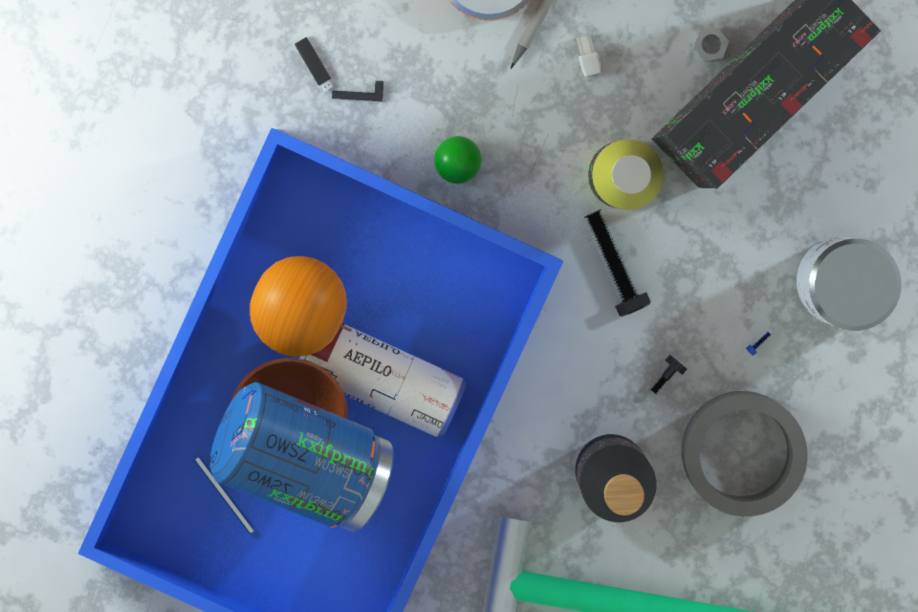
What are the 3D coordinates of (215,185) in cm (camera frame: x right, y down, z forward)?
(-20.2, -10.1, 281.7)

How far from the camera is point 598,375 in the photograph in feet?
9.26

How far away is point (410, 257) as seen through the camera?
2817 mm

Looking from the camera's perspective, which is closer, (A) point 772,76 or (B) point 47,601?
(A) point 772,76

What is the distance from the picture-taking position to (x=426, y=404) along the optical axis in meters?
2.77

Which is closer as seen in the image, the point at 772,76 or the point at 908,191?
the point at 772,76

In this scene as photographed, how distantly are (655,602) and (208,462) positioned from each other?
0.39 metres

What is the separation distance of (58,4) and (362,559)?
52.6 centimetres

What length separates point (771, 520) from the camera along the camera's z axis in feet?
9.28

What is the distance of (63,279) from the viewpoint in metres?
2.82

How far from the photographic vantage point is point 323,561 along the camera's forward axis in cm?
282.6

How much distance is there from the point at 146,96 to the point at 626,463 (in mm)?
515

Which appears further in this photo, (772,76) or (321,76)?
(321,76)

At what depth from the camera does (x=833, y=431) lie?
2825 millimetres

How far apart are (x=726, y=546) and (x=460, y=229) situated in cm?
34.5

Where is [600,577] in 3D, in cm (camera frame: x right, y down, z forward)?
(11.8, 22.6, 282.9)

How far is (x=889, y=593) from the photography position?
2.83 m
